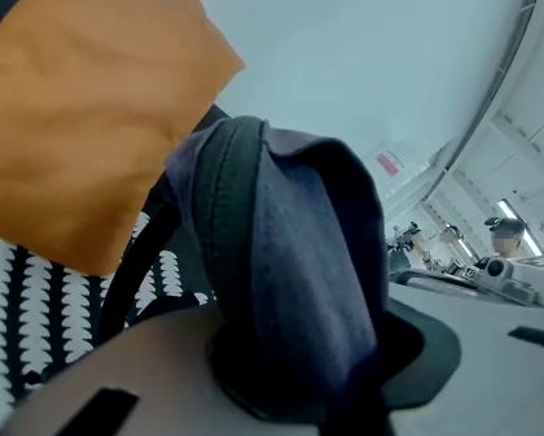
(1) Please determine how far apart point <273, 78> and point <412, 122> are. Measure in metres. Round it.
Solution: 1.11
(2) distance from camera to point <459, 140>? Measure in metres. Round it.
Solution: 1.88
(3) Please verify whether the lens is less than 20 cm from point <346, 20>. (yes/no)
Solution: no
